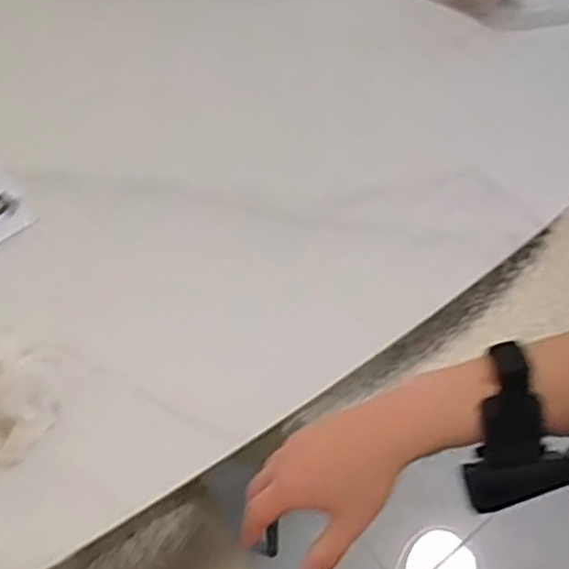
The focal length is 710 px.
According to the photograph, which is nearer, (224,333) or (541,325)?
(541,325)

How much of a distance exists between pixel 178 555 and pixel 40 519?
20.7 cm

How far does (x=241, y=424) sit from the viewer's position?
75.5cm

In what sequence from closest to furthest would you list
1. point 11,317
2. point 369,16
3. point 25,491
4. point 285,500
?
point 285,500
point 25,491
point 11,317
point 369,16

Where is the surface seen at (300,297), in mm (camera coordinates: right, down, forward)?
(19, 14, 777)

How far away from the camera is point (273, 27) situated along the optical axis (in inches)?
45.06

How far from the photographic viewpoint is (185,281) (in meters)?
0.76

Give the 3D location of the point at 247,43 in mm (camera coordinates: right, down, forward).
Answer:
(-61, -405, 1192)

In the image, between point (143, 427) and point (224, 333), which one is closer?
point (143, 427)

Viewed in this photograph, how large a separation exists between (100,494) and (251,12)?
2.672ft

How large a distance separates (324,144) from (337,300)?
0.55 metres

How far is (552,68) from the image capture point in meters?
0.96

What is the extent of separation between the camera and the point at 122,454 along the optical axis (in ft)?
2.07

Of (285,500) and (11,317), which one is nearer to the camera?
(285,500)

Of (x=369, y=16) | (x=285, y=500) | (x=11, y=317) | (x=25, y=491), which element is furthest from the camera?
(x=369, y=16)

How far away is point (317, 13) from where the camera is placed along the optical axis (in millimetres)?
1081

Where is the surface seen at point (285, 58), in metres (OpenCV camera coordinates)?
(0.002, -0.377, 1.181)

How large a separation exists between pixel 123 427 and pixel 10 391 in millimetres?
100

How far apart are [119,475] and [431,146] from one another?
463 millimetres

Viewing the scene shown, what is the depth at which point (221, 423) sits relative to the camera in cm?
75.3

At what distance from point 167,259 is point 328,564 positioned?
0.39 metres

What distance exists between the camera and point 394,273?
771 millimetres

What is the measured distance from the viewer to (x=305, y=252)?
2.542 feet
